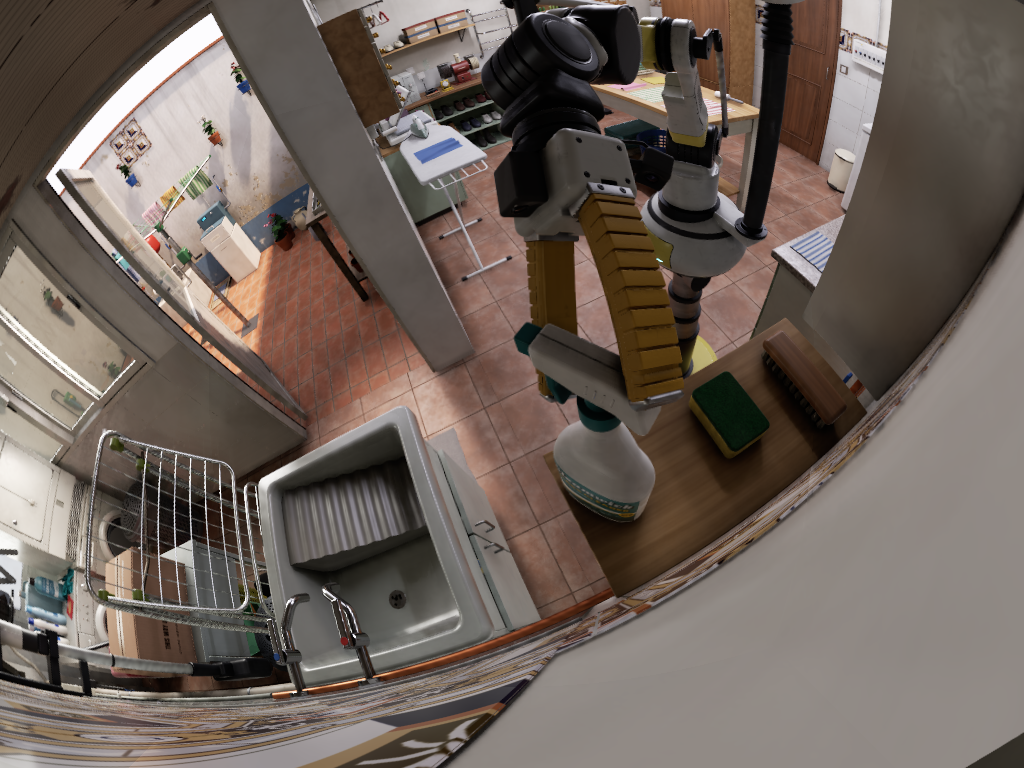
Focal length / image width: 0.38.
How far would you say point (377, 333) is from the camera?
2.506 m

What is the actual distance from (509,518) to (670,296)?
1152mm

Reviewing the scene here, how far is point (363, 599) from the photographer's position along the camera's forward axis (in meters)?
1.004

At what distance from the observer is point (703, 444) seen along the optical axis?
0.435 meters

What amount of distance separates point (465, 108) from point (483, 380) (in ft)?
10.514

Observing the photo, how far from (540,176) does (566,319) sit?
10.6cm

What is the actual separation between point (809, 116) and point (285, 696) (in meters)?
5.011

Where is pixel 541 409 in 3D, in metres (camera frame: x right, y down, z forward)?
(0.148, 0.128, 1.925)

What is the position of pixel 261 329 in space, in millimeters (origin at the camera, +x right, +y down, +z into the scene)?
(-2267, -493, 2962)

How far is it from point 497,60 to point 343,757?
0.352m

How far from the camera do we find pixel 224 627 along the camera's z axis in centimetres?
73.5

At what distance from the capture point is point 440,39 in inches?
113.77

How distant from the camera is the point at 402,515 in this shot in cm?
103.9

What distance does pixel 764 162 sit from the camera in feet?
2.003

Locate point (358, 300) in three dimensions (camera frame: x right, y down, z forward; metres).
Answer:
(-1.181, -0.642, 2.763)

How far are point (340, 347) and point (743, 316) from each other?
2.618 m

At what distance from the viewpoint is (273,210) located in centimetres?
360.1

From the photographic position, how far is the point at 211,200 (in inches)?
121.98

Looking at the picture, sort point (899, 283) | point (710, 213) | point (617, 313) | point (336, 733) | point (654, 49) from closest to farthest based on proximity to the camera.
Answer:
point (336, 733)
point (617, 313)
point (899, 283)
point (654, 49)
point (710, 213)

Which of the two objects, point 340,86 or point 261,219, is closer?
point 340,86

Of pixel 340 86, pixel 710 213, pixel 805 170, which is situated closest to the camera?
pixel 710 213

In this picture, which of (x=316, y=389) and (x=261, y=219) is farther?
(x=261, y=219)

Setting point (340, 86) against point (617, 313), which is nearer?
point (617, 313)
